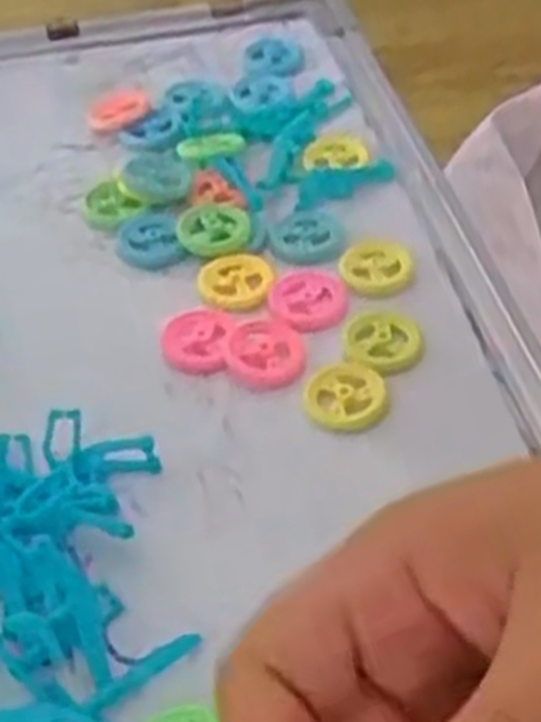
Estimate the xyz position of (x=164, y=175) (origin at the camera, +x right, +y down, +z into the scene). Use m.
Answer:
(-0.044, -0.077, 0.504)

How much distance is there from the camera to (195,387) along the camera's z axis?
0.423m

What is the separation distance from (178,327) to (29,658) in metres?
0.150

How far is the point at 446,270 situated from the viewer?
46.7cm

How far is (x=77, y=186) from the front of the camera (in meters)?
0.526

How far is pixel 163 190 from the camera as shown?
1.627 ft

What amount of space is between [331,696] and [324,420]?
180 mm

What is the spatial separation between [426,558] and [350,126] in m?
0.343

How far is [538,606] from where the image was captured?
0.662 ft

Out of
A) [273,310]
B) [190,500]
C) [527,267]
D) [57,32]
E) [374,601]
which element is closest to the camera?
[374,601]

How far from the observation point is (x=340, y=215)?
0.490 metres

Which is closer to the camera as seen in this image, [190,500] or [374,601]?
[374,601]

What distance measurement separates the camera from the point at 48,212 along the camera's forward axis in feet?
1.673

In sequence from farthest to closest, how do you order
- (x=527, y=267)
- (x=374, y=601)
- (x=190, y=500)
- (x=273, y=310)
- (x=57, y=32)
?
(x=527, y=267) → (x=57, y=32) → (x=273, y=310) → (x=190, y=500) → (x=374, y=601)

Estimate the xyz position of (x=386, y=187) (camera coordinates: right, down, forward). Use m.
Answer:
(0.051, -0.074, 0.506)

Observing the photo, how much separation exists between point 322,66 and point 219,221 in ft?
0.481

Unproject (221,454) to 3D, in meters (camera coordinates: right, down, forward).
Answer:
(-0.017, 0.033, 0.396)

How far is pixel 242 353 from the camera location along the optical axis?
0.421m

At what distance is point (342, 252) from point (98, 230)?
0.338 feet

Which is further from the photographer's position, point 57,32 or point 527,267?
point 527,267

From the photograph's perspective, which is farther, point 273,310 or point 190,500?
point 273,310

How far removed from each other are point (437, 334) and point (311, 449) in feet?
0.245

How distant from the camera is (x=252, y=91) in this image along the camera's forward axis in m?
0.560
